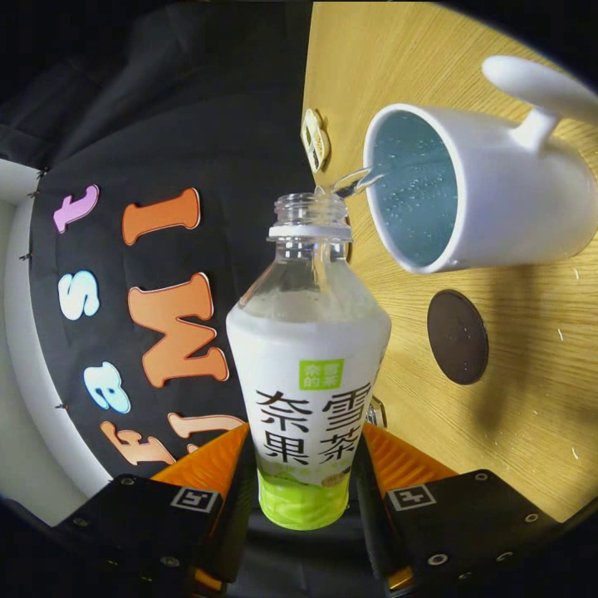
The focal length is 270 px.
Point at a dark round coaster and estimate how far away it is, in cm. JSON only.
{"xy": [458, 341], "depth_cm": 21.0}
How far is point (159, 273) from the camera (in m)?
0.727
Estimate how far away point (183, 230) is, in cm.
72.5
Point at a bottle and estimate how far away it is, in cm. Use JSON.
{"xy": [307, 325], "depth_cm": 7.8}
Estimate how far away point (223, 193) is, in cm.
72.5
